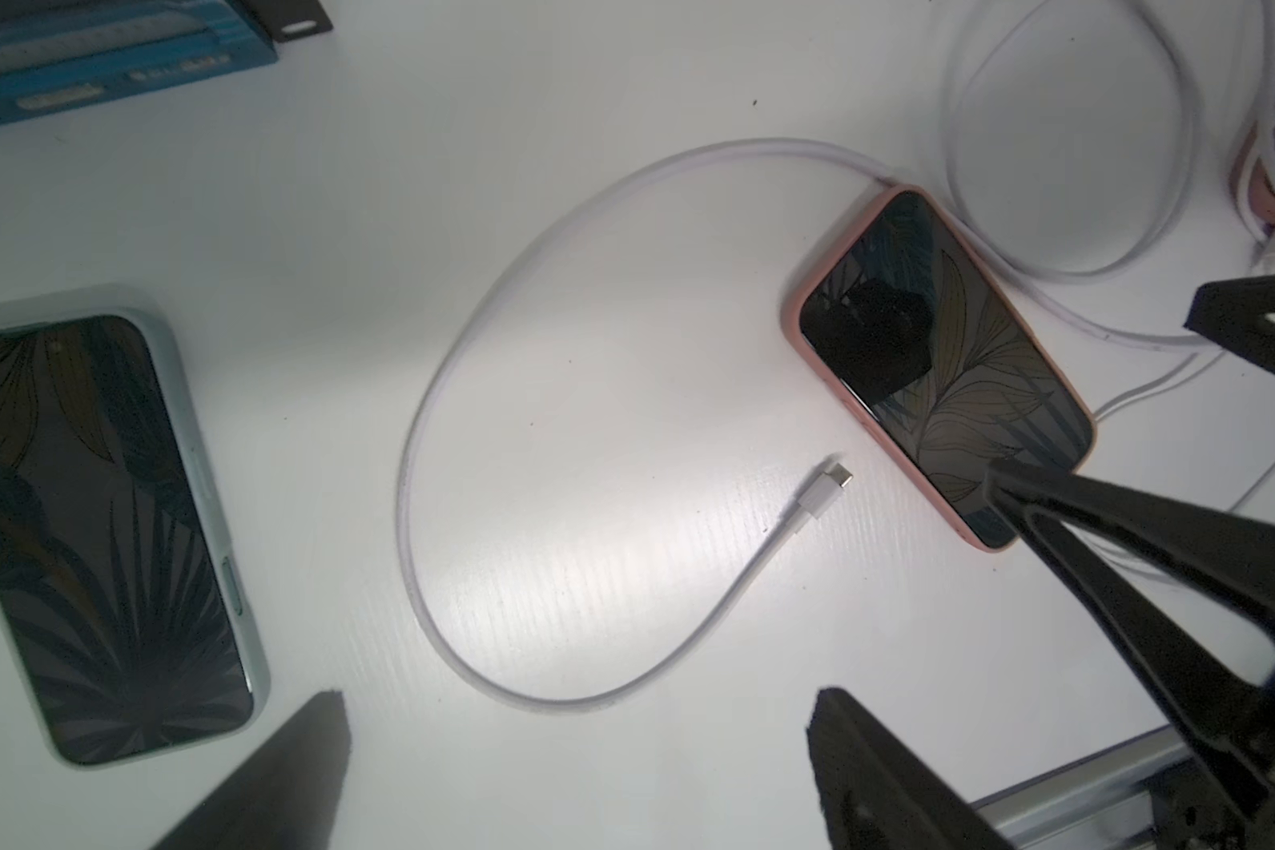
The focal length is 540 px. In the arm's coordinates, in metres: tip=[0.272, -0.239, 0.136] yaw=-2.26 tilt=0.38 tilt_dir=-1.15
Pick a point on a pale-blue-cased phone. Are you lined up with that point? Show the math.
Pale-blue-cased phone: at (85, 536)
Where the gripper would land: (524, 500)
Gap right in the image ≈ -0.151 m
Gap up in the image ≈ -0.002 m
Image right, in the arm's axes = (cos(yaw), sin(yaw)) = (cos(-2.26), sin(-2.26)) = (-0.636, -0.772)
Image up, in the arm's axes = (-sin(yaw), cos(yaw)) = (0.772, -0.636)
Move = gap right × image right + gap up × image up = -0.151 × (-0.636, -0.772) + (-0.002) × (0.772, -0.636) = (0.094, 0.118) m
New position = tip + move = (0.272, -0.239) + (0.094, 0.118) = (0.366, -0.121) m
Distance to move = √(0.094² + 0.118²) = 0.151 m
Lined up (within 0.02 m)? 0.151 ≥ 0.02, so no
